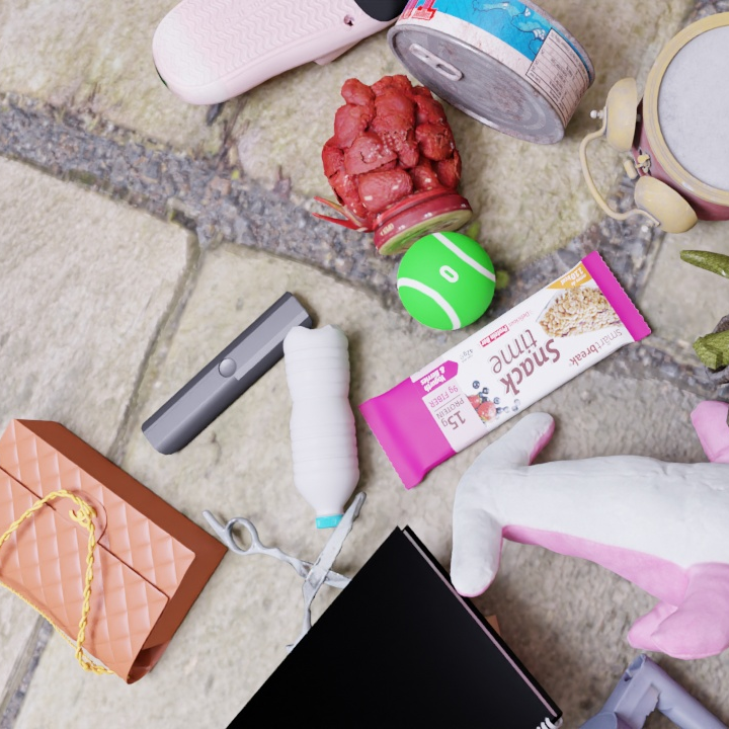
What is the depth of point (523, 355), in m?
0.62
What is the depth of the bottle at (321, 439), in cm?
63.2
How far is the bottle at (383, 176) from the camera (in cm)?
63.2
